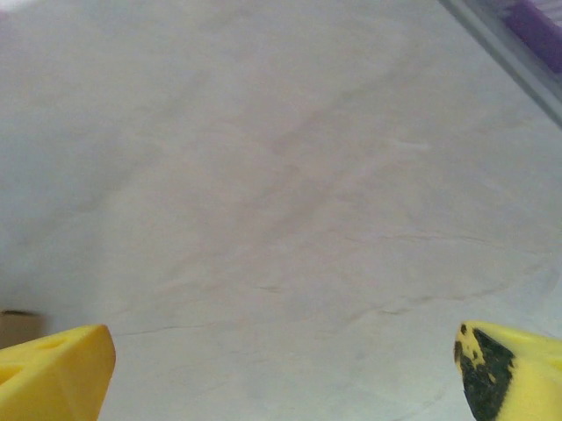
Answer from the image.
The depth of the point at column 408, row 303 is 0.243 m.
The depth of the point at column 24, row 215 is 0.326 m.
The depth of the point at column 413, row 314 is 0.240 m.
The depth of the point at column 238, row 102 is 0.330 m.
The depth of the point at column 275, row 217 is 0.282 m.
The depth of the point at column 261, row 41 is 0.353 m.
